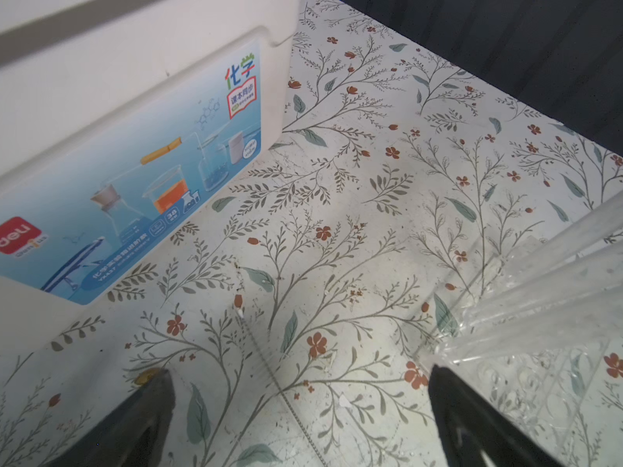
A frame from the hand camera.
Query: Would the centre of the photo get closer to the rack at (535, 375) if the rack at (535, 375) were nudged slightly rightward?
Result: no
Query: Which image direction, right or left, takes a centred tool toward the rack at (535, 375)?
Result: right
